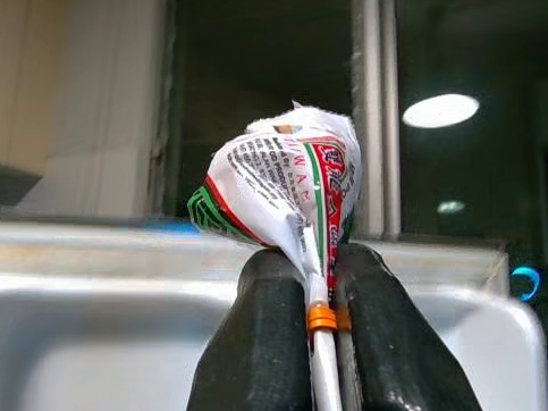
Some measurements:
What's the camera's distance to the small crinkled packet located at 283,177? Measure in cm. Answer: 9.6 centimetres
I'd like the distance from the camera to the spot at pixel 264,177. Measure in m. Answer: 0.097 metres
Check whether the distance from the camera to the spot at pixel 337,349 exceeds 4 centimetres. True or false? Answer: True
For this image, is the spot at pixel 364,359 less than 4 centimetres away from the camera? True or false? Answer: False
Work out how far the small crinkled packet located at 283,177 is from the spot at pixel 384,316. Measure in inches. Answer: 1.6 inches
